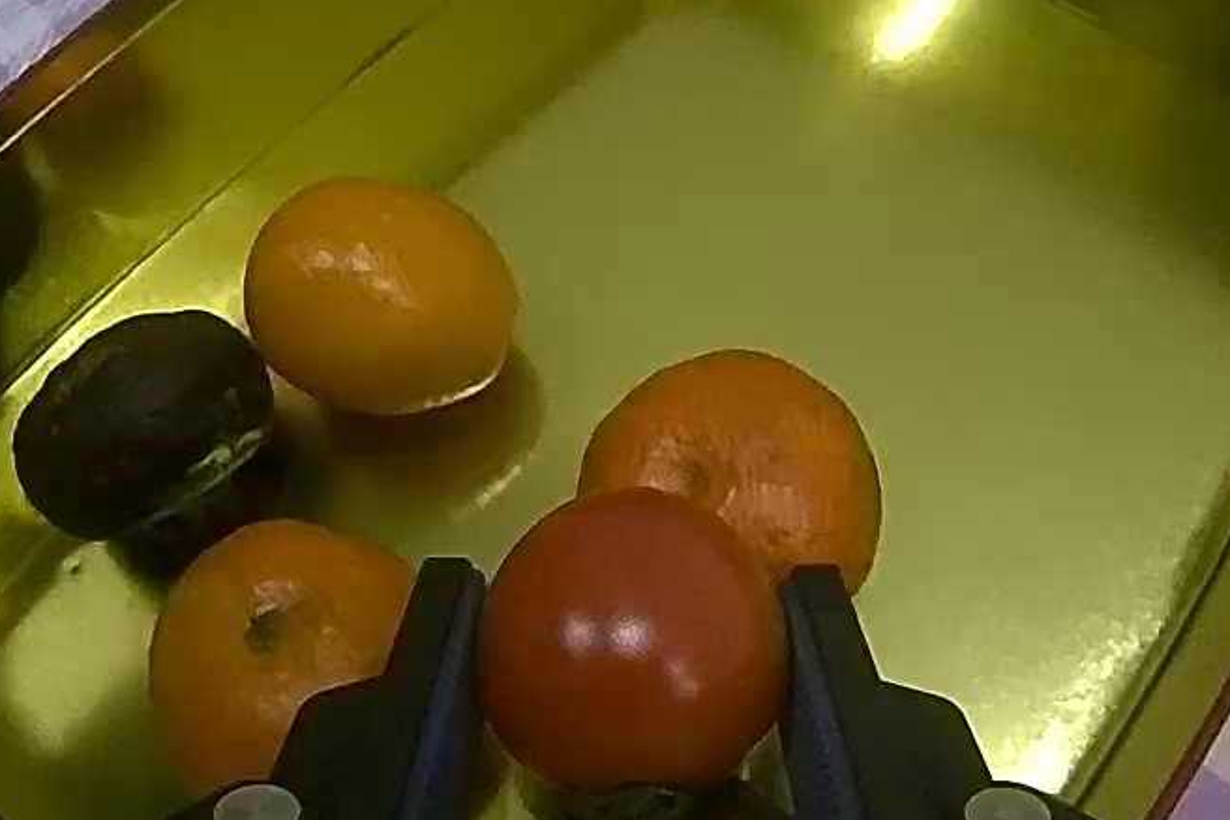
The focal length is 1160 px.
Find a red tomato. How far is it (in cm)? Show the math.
Position in the image: (634, 629)
Edges: (480, 645), (781, 629)
Span in pixels = sqrt((781 - 480)^2 + (645 - 629)^2) = 301 px
Actual span ≈ 2.8 cm
Distance from the camera = focal length * actual span / span in pixels = 1160 * 2.8 / 301 = 10.8 cm
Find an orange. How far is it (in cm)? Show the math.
Position in the image: (737, 434)
Edges: (620, 399), (879, 514)
Span in pixels = sqrt((879 - 620)^2 + (514 - 399)^2) = 283 px
Actual span ≈ 3.5 cm
Distance from the camera = focal length * actual span / span in pixels = 1160 * 3.5 / 283 = 14.3 cm
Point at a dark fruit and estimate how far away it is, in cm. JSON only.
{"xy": [145, 434], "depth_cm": 14.5}
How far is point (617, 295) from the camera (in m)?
0.183
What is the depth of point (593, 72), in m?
0.211
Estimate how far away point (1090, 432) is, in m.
0.163
